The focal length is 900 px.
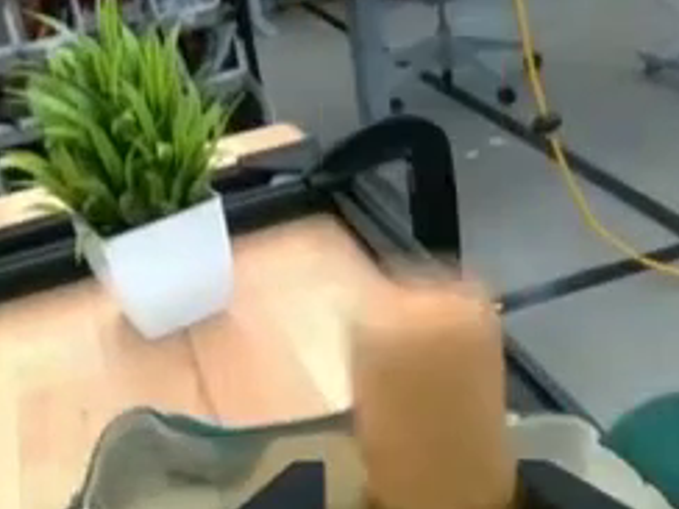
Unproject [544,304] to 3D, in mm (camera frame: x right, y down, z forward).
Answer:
(468, 118, 2061)

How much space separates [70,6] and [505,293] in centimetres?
118.6

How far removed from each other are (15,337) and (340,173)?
228 millimetres

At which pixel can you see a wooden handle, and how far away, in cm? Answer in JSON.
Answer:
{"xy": [429, 504], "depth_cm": 9.2}

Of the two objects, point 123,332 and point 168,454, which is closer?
point 168,454

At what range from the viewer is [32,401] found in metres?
0.452

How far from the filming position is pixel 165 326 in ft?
1.594

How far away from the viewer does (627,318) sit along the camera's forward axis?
1.954 meters

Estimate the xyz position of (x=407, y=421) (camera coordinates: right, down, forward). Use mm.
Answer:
(7, 17, 91)

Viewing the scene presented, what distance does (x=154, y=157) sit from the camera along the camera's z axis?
43.5 centimetres

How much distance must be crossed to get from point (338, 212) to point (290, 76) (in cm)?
319.5

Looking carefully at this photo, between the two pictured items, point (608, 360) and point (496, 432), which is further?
point (608, 360)

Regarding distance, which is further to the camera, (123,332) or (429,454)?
(123,332)

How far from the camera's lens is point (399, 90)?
11.405ft

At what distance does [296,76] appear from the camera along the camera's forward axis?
3.688m

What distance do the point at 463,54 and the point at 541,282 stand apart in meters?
1.556

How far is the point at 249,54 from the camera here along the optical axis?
2266 millimetres

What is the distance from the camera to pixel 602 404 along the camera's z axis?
1706 mm
